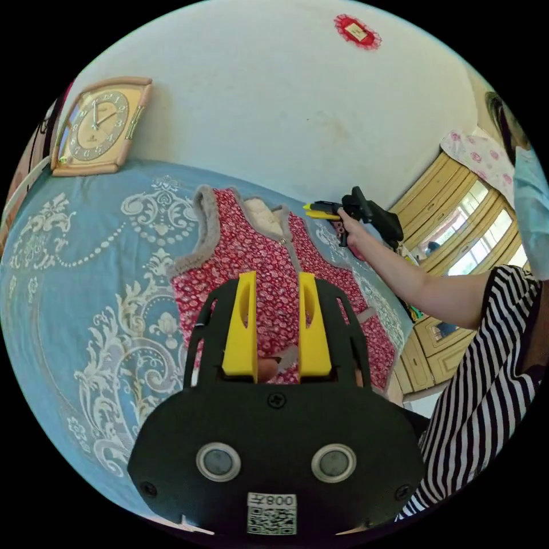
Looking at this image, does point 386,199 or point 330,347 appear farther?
point 386,199

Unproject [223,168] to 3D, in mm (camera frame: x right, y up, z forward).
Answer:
(-246, 497, 596)

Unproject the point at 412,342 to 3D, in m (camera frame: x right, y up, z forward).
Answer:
(1.383, -0.648, 1.236)

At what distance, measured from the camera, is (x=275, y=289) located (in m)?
0.351

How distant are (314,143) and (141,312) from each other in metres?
0.933

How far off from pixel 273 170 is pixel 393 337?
977 millimetres

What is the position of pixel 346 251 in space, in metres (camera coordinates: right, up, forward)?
(0.374, 0.151, 0.830)

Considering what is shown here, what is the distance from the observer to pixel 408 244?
4.072 feet

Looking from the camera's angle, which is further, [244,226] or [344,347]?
[244,226]

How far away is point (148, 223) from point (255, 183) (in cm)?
59.2

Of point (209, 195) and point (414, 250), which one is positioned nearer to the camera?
point (209, 195)

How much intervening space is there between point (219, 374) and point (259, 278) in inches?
11.31

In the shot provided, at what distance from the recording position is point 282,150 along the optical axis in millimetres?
613

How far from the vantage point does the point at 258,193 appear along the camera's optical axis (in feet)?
2.135

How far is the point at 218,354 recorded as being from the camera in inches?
2.60

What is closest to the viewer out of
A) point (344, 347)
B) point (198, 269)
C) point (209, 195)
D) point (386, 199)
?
point (344, 347)

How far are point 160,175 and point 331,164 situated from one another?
851 millimetres

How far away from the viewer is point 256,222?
45.7 centimetres

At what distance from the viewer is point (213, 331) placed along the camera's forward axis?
76 mm

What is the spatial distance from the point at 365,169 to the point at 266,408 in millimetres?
1268

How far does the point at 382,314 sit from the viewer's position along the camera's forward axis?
0.661 metres

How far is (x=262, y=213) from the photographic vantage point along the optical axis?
510 millimetres

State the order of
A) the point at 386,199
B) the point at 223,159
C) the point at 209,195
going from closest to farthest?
the point at 209,195 < the point at 223,159 < the point at 386,199
